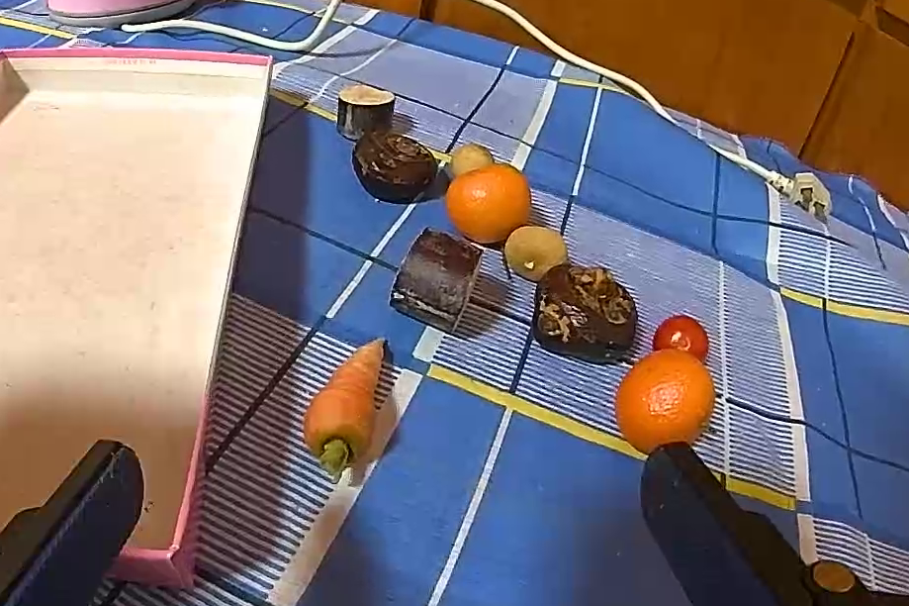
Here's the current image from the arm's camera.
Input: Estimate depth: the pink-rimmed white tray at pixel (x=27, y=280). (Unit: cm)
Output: approx. 22.1 centimeters
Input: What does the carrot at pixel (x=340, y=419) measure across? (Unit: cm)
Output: approx. 2.0 centimeters
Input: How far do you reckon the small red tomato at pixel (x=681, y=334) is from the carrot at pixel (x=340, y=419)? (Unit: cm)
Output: approx. 15.1 centimeters
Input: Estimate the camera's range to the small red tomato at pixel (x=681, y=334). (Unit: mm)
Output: approx. 238 millimeters
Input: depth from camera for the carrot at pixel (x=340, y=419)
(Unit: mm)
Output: approx. 181 millimeters
